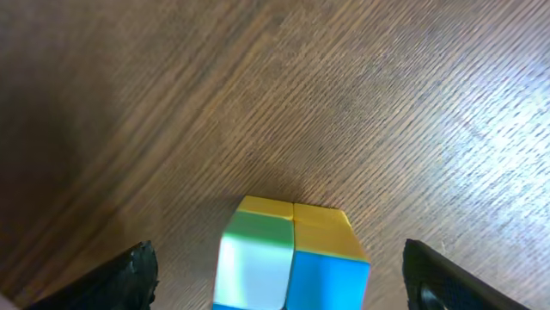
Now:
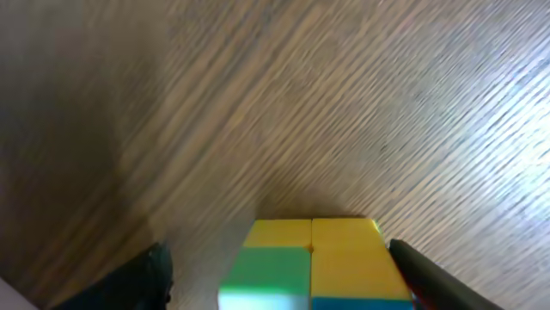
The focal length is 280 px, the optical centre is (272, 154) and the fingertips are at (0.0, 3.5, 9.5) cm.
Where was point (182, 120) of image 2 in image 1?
[154, 123]
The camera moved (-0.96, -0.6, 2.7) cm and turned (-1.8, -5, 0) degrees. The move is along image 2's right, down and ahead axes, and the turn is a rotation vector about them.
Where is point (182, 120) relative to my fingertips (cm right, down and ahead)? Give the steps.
Same point in image 1: (154, 123)
Lens distortion: small
Without the rotation = (154, 123) rotated by (1.8, 5, 0) degrees = (181, 115)
Shift in y = 115 - 120 = -5 px, too small to triangulate
Depth by eye ~ 11.8 cm
Right of the camera = (x - centre x) * depth / focal length = (182 - 272) * 11.8 / 280 = -3.8 cm
Down from the camera = (y - centre y) * depth / focal length = (120 - 154) * 11.8 / 280 = -1.4 cm
From the fingertips = (right, down, depth) - fingertips = (-3.8, -1.4, 11.8) - (0.0, 3.5, 9.5) = (-3.8, -4.9, 2.3) cm
If I closed now, would that point be between the fingertips? no
